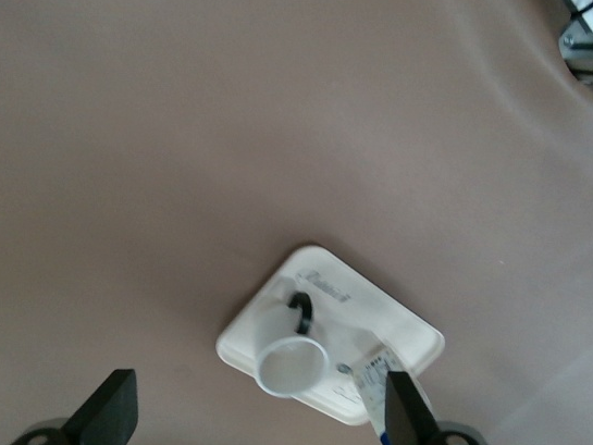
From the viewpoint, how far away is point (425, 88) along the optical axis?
1.677 ft

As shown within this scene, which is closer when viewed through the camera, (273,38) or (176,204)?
(273,38)

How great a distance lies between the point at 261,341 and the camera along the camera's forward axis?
0.536 metres

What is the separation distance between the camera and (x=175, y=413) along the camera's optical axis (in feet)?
2.062

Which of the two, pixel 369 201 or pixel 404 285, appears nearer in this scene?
pixel 369 201

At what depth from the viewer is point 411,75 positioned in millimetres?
502

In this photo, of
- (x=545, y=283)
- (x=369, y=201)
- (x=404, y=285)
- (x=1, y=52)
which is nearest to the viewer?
(x=1, y=52)

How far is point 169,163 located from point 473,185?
1.303ft

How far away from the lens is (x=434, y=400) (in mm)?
723

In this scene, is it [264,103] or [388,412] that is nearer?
[388,412]

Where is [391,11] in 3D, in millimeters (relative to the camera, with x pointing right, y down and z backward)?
(104, -232, -471)

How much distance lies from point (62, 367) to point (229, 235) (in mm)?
298

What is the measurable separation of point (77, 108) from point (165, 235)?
0.565ft

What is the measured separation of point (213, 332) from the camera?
586mm

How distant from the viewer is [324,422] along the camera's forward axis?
694 mm

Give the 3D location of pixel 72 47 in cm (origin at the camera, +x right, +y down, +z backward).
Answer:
(-22.8, -17.8, -42.5)

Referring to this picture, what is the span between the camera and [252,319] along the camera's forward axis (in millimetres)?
583

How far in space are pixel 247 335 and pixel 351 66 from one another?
1.239 ft

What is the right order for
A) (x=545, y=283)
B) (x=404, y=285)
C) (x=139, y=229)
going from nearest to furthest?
1. (x=139, y=229)
2. (x=404, y=285)
3. (x=545, y=283)

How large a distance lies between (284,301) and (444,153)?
11.40 inches

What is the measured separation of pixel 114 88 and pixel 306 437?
0.603 meters

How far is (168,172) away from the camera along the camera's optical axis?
1.611ft

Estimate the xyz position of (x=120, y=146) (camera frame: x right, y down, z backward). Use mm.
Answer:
(-198, -85, -470)
